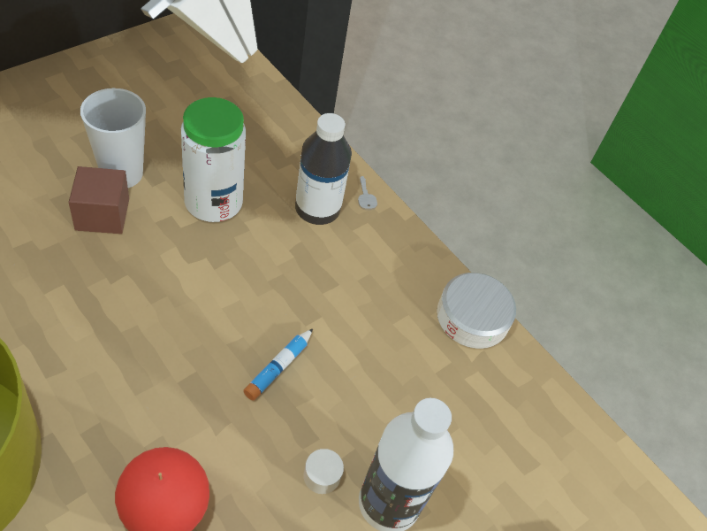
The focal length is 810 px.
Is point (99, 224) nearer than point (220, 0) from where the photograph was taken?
No

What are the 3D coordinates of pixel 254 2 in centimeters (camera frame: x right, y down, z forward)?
(-21.3, -56.2, 173.2)

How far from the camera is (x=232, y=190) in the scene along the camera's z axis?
0.924 m

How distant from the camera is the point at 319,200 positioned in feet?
3.099

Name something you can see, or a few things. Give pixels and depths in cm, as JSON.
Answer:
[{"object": "key", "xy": [366, 197], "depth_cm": 101.3}, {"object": "cup", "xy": [120, 142], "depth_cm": 89.9}, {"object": "cylinder", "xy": [323, 471], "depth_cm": 77.7}, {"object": "jar", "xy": [213, 158], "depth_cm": 86.8}]

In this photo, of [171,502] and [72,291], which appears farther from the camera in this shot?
[72,291]

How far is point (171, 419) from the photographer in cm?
81.1

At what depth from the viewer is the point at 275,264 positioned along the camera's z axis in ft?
3.080

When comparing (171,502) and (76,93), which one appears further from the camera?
(76,93)

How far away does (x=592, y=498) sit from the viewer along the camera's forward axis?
82.4 cm

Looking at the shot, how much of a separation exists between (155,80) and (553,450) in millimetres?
692

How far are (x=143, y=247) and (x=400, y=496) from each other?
1.390ft

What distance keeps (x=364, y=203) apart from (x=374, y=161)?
4.267ft

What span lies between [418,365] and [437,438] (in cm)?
25.0

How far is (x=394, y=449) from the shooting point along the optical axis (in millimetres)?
665

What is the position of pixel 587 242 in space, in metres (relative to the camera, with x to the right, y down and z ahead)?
(0.641, -0.062, 2.222)

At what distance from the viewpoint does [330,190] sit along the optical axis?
932 millimetres

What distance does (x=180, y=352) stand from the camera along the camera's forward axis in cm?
85.5
